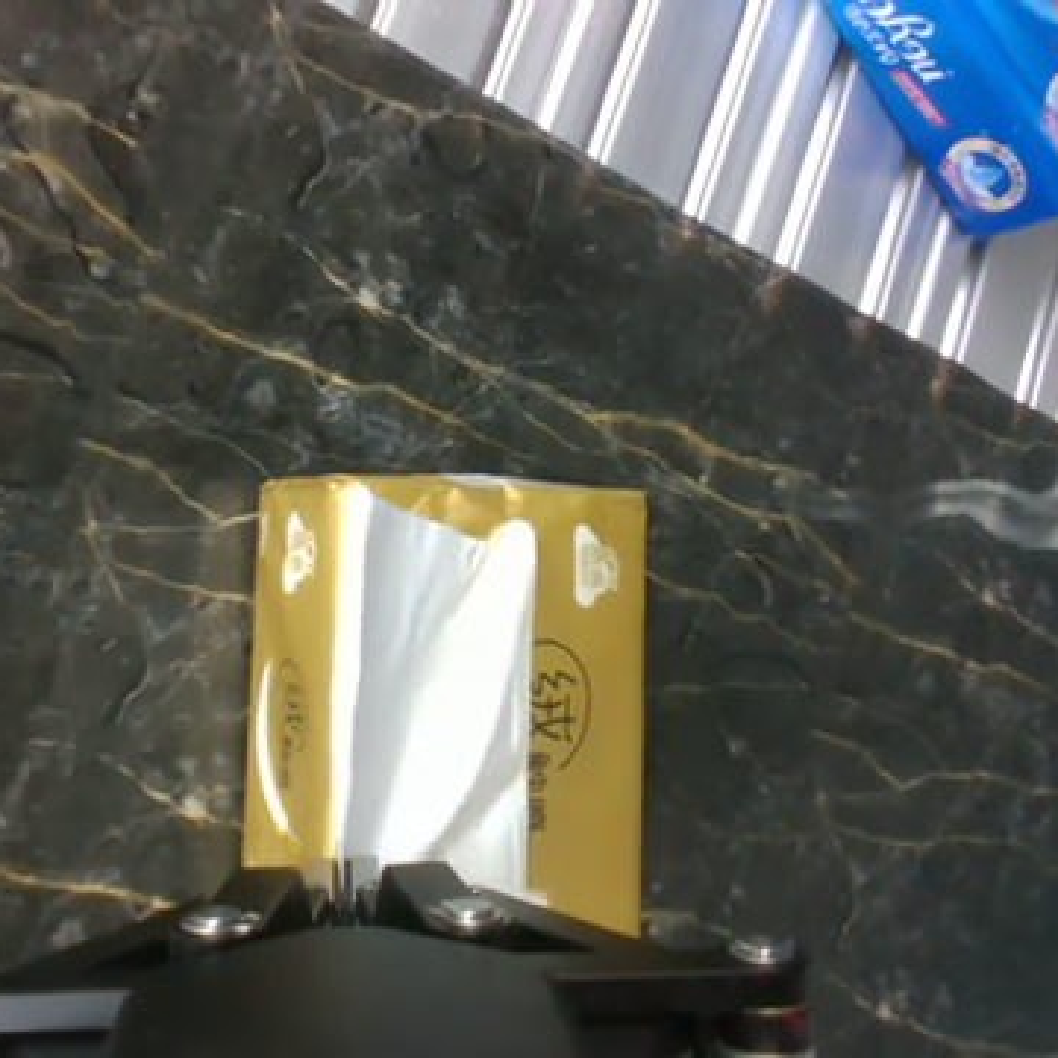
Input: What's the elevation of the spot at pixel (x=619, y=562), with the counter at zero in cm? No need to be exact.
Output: 5 cm
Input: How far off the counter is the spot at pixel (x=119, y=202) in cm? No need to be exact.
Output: 0 cm
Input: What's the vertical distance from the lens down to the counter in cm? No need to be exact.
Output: 33 cm
